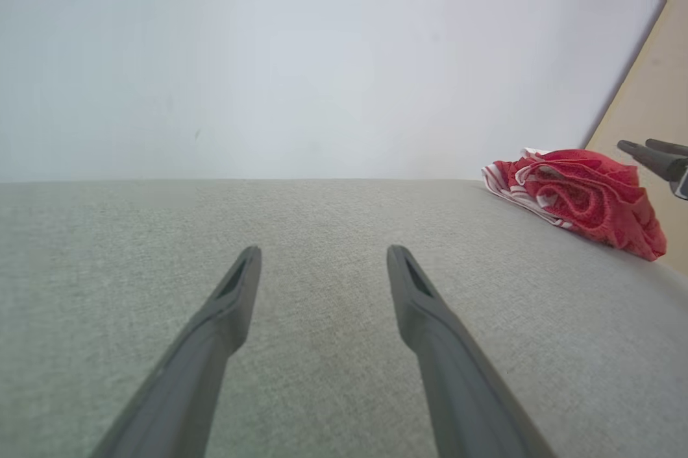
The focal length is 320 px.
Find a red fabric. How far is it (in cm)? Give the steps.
Location: (601, 200)
Endpoints: (571, 229), (600, 154)
Span in the image = sqrt((600 - 571)^2 + (229 - 154)^2) = 80 px
Physical span ≈ 8.8 cm
Depth = focal length * physical span / span in the image = 320 * 8.8 / 80 = 35.2 cm
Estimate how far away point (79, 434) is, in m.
0.081
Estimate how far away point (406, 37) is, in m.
0.478
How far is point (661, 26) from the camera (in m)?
0.736
